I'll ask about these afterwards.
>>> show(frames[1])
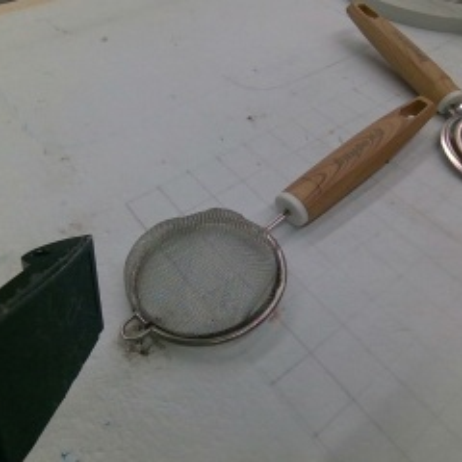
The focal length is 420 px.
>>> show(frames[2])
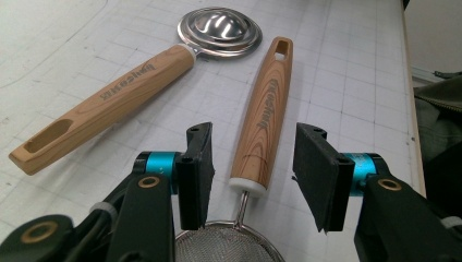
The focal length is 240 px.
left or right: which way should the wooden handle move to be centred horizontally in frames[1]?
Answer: left
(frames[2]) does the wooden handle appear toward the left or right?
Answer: left
